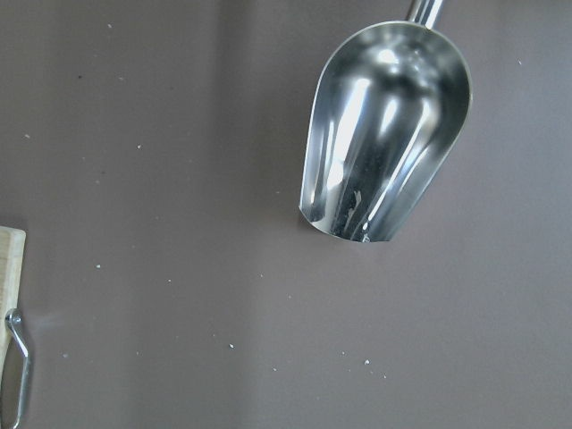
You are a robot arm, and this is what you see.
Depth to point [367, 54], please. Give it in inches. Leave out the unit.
10.5
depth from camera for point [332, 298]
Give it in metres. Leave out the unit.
0.309
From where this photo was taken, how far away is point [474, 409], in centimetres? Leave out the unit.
30.9
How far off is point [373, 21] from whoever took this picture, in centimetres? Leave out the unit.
29.9
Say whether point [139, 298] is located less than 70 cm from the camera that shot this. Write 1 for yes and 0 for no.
1
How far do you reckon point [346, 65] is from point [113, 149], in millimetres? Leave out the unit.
180
